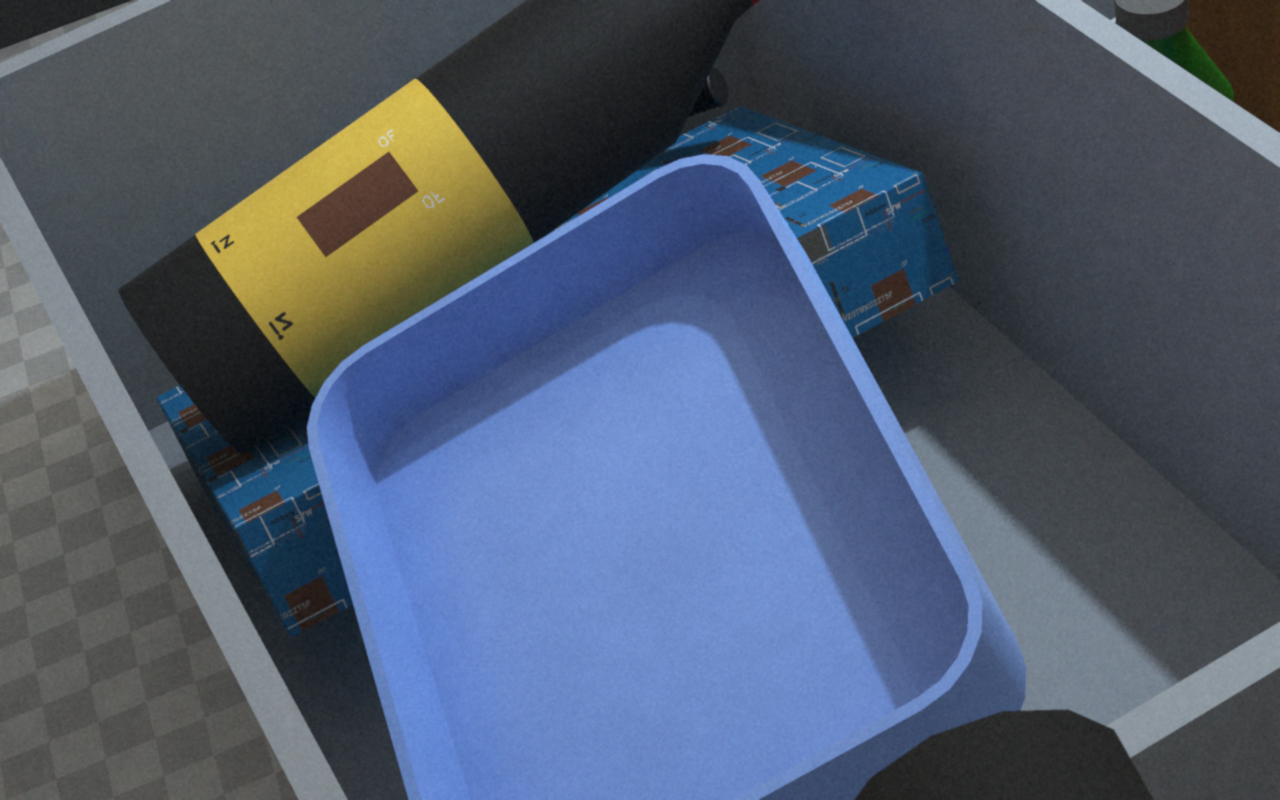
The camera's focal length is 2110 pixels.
Is the gap between the camera and the tray near (649,522) smaller than 1000 millimetres? yes
Any idea how far the surface at (710,712) is from the tray near (649,522)? roughly 86 millimetres
From this vantage point, how far off is the surface at (1180,198)? roughly 795 millimetres
